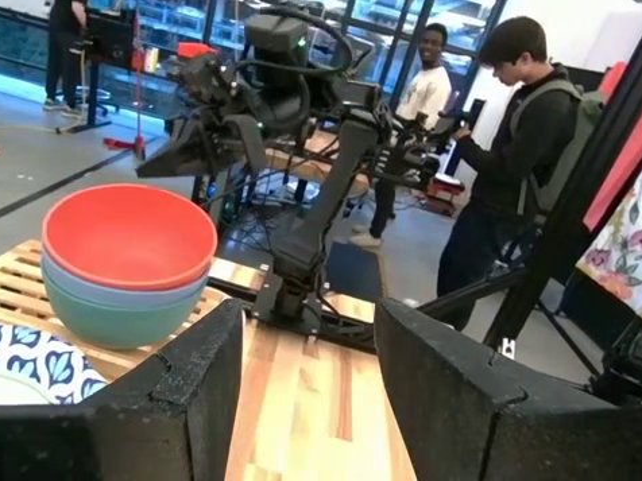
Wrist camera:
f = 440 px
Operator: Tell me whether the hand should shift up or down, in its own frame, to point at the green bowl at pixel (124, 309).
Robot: Down
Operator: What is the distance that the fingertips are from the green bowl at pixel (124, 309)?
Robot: About 27.6 cm
